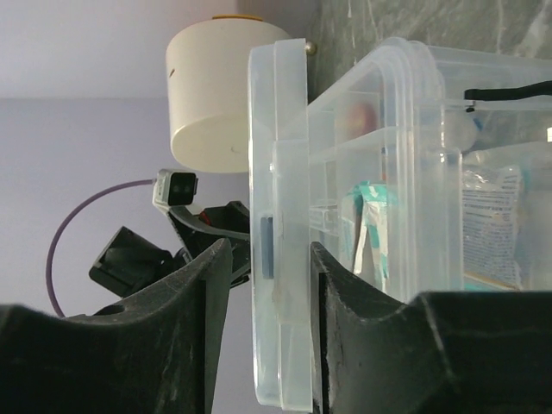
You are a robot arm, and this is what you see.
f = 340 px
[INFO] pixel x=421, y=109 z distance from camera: 12.8cm.
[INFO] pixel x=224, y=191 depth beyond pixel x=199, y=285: 81.8cm.
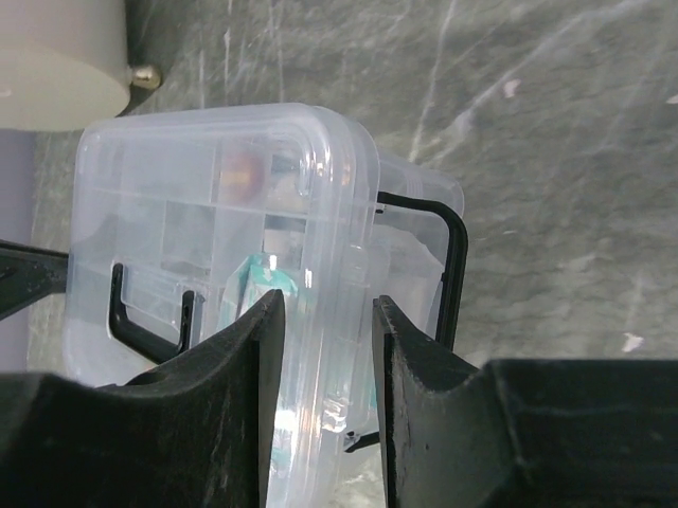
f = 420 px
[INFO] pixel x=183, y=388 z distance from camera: 6.2cm.
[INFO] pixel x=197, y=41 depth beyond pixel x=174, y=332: 19.7cm.
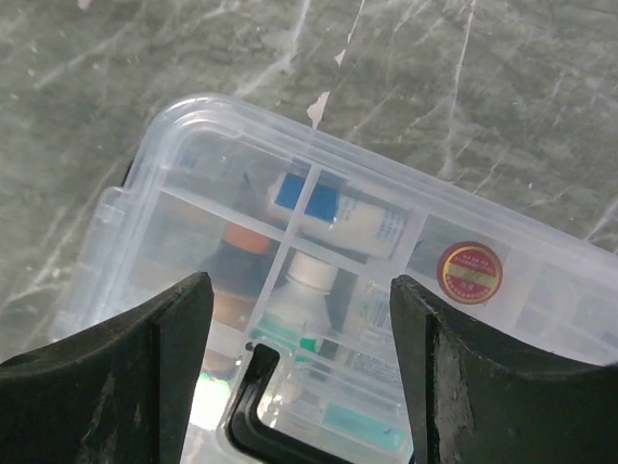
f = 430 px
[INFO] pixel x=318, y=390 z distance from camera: 15.9cm.
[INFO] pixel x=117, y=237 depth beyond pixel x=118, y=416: 8.1cm.
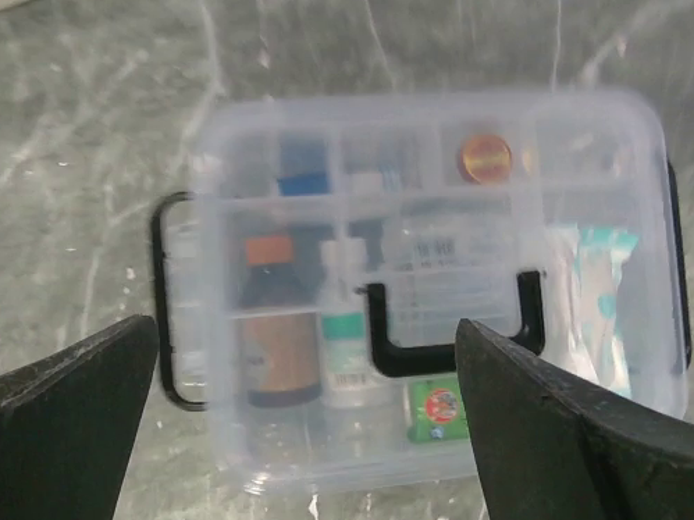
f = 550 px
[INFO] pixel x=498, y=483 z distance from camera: 11.4cm.
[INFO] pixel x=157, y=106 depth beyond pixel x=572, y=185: 9.4cm.
